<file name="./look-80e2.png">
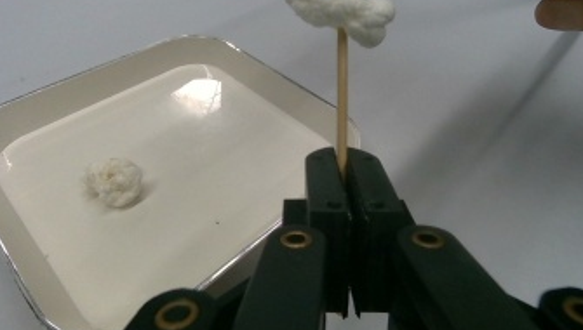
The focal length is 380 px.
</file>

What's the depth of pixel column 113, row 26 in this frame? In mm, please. approx. 287 mm
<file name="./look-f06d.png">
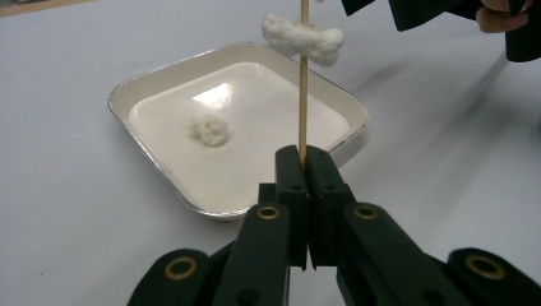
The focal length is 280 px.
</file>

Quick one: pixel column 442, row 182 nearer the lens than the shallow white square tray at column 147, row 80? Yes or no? yes
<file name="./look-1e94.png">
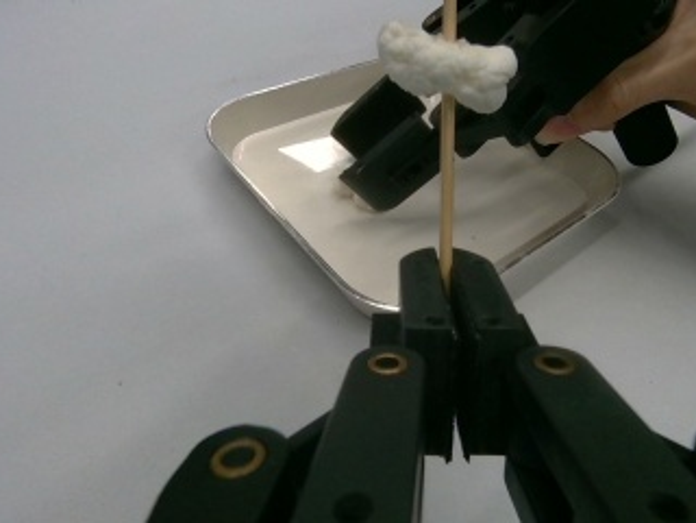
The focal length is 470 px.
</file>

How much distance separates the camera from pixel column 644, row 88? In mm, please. approx. 156 mm
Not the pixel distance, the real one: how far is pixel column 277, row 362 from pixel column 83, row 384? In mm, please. approx. 59 mm
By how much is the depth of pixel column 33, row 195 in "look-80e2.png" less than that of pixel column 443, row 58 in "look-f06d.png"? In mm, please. 137 mm
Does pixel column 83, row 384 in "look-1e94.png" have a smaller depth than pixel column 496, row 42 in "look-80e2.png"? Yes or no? yes
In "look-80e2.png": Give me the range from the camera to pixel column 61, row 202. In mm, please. approx. 173 mm
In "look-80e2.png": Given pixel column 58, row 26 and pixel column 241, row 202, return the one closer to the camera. pixel column 241, row 202
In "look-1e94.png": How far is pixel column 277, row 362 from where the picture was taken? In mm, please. approx. 160 mm
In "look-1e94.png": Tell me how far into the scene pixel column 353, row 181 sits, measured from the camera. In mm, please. approx. 184 mm
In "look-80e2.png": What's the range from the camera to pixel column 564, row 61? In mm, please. approx. 267 mm
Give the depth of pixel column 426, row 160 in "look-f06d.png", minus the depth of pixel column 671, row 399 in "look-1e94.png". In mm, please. 49 mm
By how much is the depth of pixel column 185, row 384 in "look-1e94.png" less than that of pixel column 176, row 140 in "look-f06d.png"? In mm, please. 41 mm
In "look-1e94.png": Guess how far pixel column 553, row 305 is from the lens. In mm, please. approx. 180 mm
